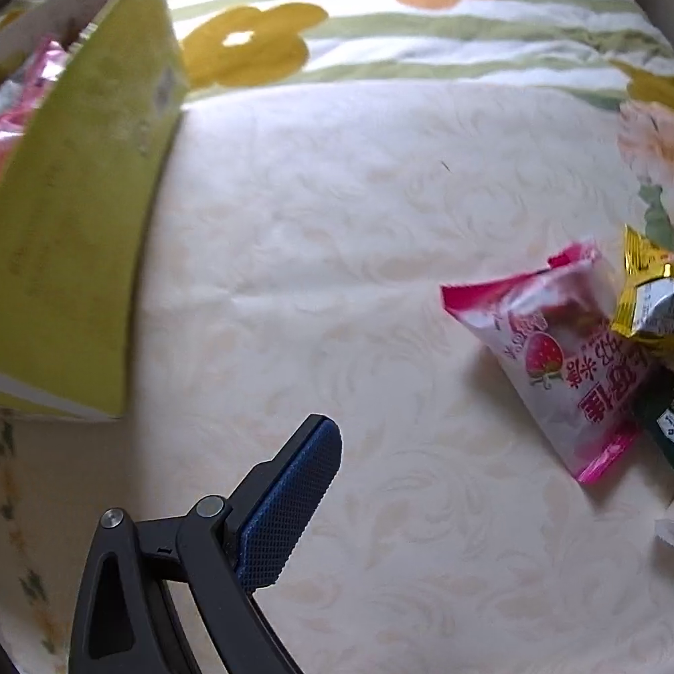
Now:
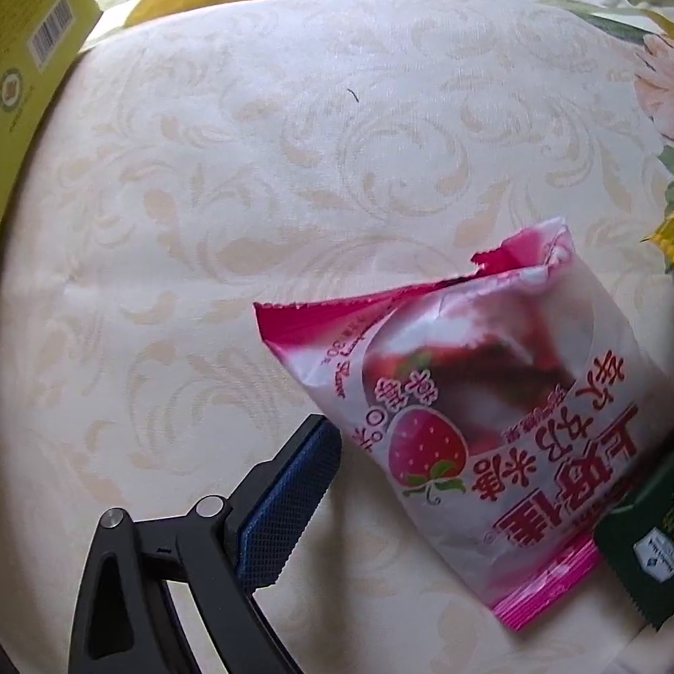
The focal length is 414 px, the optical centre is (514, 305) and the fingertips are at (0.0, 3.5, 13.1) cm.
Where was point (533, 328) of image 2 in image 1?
[586, 293]
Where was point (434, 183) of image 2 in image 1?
[508, 221]
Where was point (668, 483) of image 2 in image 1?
[670, 382]
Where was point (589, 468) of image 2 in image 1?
[624, 372]
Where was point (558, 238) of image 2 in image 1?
[592, 245]
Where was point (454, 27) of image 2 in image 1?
[498, 115]
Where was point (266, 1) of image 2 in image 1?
[343, 86]
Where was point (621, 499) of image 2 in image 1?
[644, 394]
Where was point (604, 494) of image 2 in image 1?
[634, 390]
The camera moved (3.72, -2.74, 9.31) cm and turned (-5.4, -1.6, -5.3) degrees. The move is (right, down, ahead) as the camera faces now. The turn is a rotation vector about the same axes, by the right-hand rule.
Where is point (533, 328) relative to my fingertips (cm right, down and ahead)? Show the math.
Same point in image 1: (586, 293)
Lens distortion: small
With the camera's turn undone = (586, 293) rotated by (5.4, 1.6, 5.3) degrees = (601, 261)
Disparity in x = 601 - 533 = 68 px
Pixels from centre = 601 - 514 = 87 px
Depth = (focal length * move right - pixels from centre * move ahead) / disparity = (414 * 3.72 - 87 * 9.31) / 68 = (1540.08 - 809.97) / 68 = 730.11 / 68 = 10.7 cm
Right of the camera = (x - centre x) * depth / focal length = (533 - 514) * 10.7 / 414 = 0.5 cm
Down from the camera = (y - centre y) * depth / focal length = (328 - 305) * 10.7 / 414 = 0.6 cm
Offset = (right, down, depth) - fingertips = (0.5, 0.6, 10.7) - (0.0, 3.5, 13.1) = (0.5, -2.9, -2.4) cm
Between the fingers? no
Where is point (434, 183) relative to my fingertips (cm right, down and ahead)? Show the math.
Same point in image 1: (508, 221)
Lens distortion: small
With the camera's turn undone = (508, 221) rotated by (5.4, 1.6, 5.3) degrees = (529, 180)
Disparity in x = 529 - 434 = 95 px
Pixels from centre = 529 - 514 = 15 px
Depth = (focal length * move right - pixels from centre * move ahead) / disparity = (414 * 3.72 - 15 * 9.31) / 95 = (1540.08 - 139.65) / 95 = 1400.43 / 95 = 14.7 cm
Right of the camera ≈ -3.0 cm
Down from the camera ≈ -4.5 cm
Offset = (right, down, depth) - fingertips = (-3.0, -4.5, 14.7) - (0.0, 3.5, 13.1) = (-3.0, -8.0, 1.6) cm
Between the fingers? no
